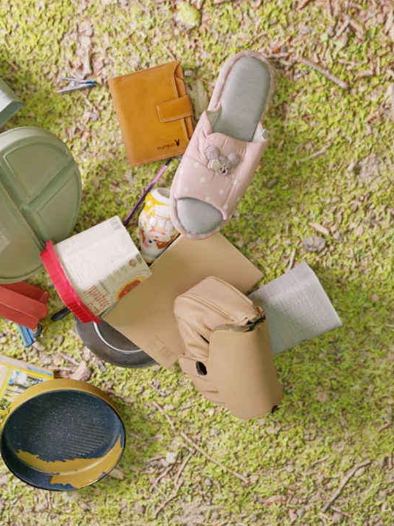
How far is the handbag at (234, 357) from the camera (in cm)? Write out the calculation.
Endpoints: (210, 276), (243, 419)
Actual span ~ 21.0 cm
Apparent span = sqrt((243 - 210)**2 + (419 - 276)**2) = 147 px
Focal length ~ 670 px
Distance from the camera = focal length * actual span / apparent span = 670 * 21.0 / 147 = 95.7 cm
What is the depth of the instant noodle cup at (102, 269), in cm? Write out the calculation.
Endpoints: (48, 241), (96, 322)
Actual span ~ 13.5 cm
Apparent span = sqrt((96 - 48)**2 + (322 - 241)**2) = 94 px
Distance from the camera = focal length * actual span / apparent span = 670 * 13.5 / 94 = 96.2 cm
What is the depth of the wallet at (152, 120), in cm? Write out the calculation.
Endpoints: (145, 69), (169, 158)
Actual span ~ 13.3 cm
Apparent span = sqrt((169 - 145)**2 + (158 - 69)**2) = 92 px
Distance from the camera = focal length * actual span / apparent span = 670 * 13.3 / 92 = 96.9 cm
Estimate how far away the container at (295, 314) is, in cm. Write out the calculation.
Endpoints: (270, 346), (338, 315)
Actual span ~ 11.0 cm
Apparent span = sqrt((338 - 270)**2 + (346 - 315)**2) = 75 px
Distance from the camera = focal length * actual span / apparent span = 670 * 11.0 / 75 = 98.3 cm
